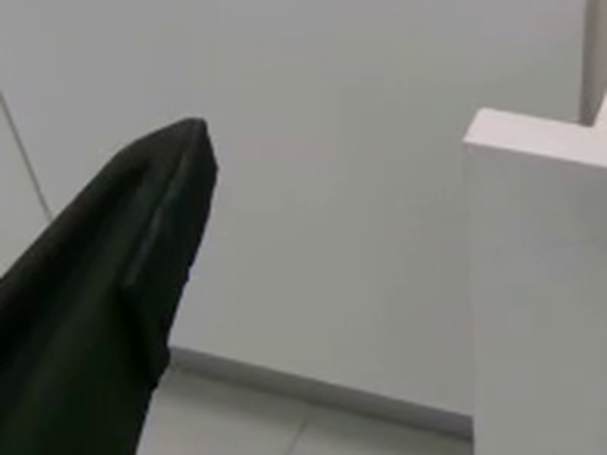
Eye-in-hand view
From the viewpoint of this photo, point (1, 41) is 63 centimetres away.
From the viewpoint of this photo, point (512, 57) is 49 centimetres away.
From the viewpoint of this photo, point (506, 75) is 50 centimetres away.
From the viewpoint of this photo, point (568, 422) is 34 centimetres away.
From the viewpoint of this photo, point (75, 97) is 63 centimetres away.
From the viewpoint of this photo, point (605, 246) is 28 centimetres away.
